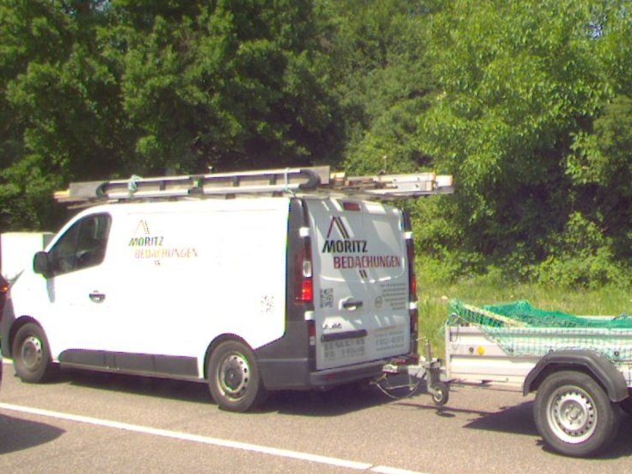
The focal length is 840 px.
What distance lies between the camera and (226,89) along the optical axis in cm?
2512

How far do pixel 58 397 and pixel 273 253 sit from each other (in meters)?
2.78

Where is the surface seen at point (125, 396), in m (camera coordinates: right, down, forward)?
(-1.86, 1.53, 8.81)

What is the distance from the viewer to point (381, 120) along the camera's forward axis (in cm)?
2637

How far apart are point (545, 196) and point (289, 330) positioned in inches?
570

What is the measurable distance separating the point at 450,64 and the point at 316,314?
14634mm

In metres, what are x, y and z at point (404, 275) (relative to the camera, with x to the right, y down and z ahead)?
(0.91, 0.38, 8.56)

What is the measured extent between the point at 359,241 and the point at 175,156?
57.1ft

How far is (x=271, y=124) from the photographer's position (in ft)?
86.8

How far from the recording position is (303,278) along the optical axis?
725 cm

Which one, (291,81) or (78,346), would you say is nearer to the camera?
(78,346)

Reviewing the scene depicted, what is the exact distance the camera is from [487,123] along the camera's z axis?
19.7 metres

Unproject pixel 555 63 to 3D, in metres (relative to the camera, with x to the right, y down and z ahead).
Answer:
(5.93, -4.14, 20.30)

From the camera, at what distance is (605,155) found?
55.5 feet

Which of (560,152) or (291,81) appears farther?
(291,81)

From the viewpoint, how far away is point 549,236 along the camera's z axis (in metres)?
19.3

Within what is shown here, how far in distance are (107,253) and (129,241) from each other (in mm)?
281

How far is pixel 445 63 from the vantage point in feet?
69.7

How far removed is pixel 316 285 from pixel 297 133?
68.0 feet

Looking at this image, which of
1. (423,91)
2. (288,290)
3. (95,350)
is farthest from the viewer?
(423,91)

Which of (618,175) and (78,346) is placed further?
(618,175)

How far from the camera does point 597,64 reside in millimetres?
18233

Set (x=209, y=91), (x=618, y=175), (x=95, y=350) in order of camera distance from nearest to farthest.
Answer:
1. (x=95, y=350)
2. (x=618, y=175)
3. (x=209, y=91)
